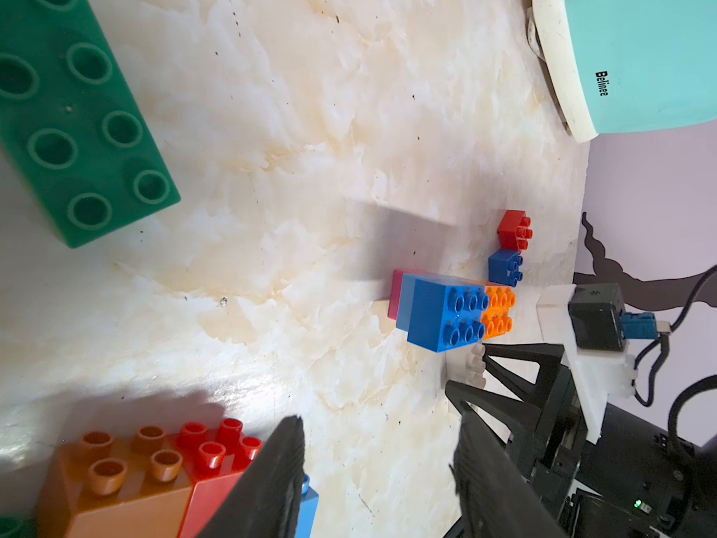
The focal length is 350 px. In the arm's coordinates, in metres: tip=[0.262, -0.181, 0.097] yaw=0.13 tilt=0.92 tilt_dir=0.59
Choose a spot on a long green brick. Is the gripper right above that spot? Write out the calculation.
Long green brick: pixel (5, 11)
Going straight down, the gripper lands at: (227, 352)
Offset right in the picture: about -0.059 m
Offset up in the picture: about 0.099 m
Picture right, in the arm's axes = (cos(yaw), sin(yaw)) = (cos(0.13), sin(0.13)) = (0.992, 0.130)
Picture up, in the arm's axes = (-sin(yaw), cos(yaw)) = (-0.130, 0.992)
Move = offset right * picture right + offset up * picture up = -0.059 * (0.992, 0.130) + 0.099 * (-0.130, 0.992) = (-0.071, 0.091) m
Goal = tip + move = (0.262, -0.181) + (-0.071, 0.091) = (0.191, -0.090) m
Distance to move = sqrt((-0.071)^2 + 0.091^2) = 0.115 m
Lined up (within 0.02 m)? 0.115 >= 0.02, so no
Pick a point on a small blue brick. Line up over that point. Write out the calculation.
Small blue brick: pixel (506, 259)
Going straight down, the gripper lands at: (227, 352)
Offset right in the picture: about 0.272 m
Offset up in the picture: about 0.005 m
Picture right, in the arm's axes = (cos(yaw), sin(yaw)) = (cos(0.13), sin(0.13)) = (0.992, 0.130)
Picture up, in the arm's axes = (-sin(yaw), cos(yaw)) = (-0.130, 0.992)
Move = offset right * picture right + offset up * picture up = 0.272 * (0.992, 0.130) + 0.005 * (-0.130, 0.992) = (0.269, 0.040) m
Goal = tip + move = (0.262, -0.181) + (0.269, 0.040) = (0.531, -0.141) m
Distance to move = sqrt(0.269^2 + 0.040^2) = 0.272 m
Lined up before moving (within 0.02 m)? 0.272 >= 0.02, so no
